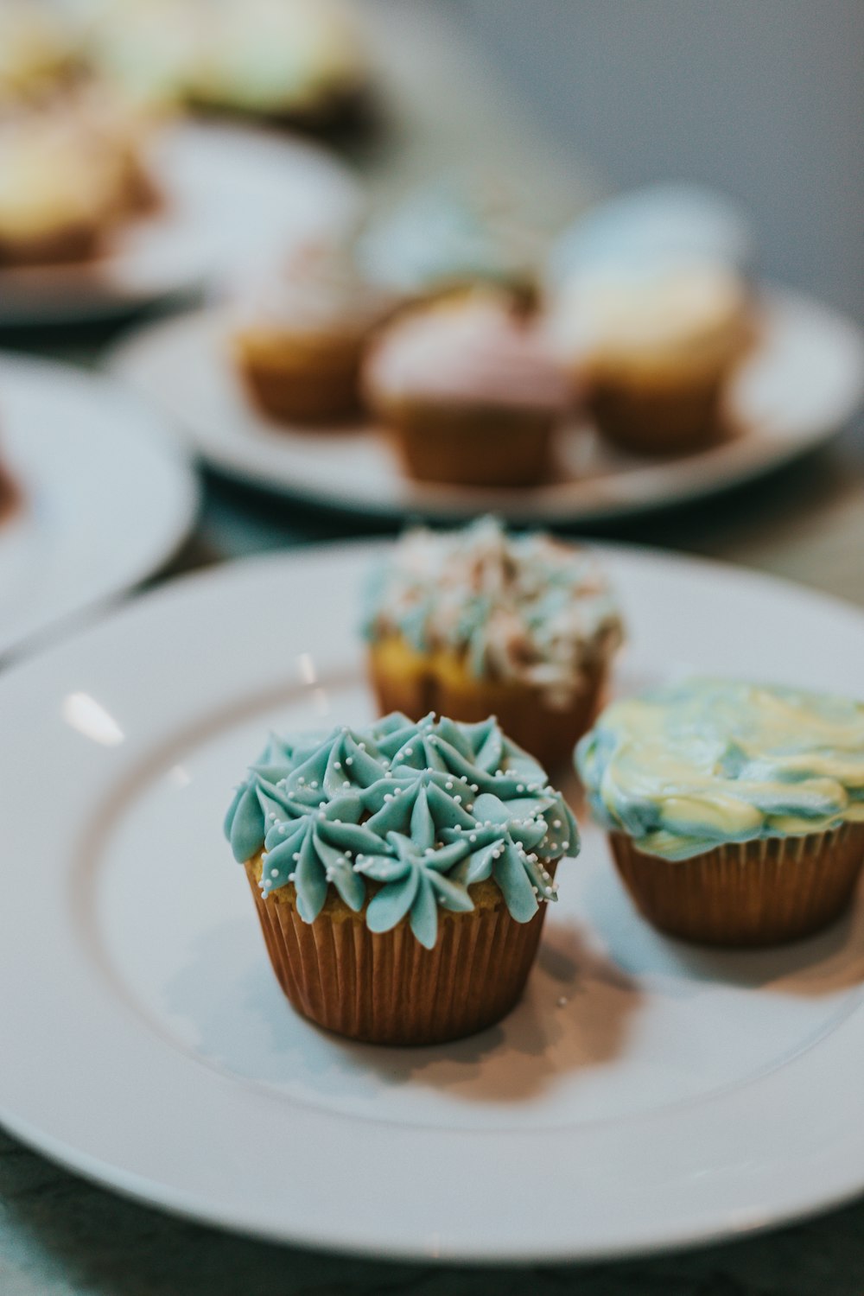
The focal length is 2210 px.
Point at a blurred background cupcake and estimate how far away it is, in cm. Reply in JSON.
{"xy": [493, 632], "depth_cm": 54.4}
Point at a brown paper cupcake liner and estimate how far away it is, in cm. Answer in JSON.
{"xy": [399, 966], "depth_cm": 44.8}
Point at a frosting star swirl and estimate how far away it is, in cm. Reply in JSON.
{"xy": [403, 822], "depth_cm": 45.3}
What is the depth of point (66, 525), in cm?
66.9
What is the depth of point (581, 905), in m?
0.502
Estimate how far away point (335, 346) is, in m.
0.756
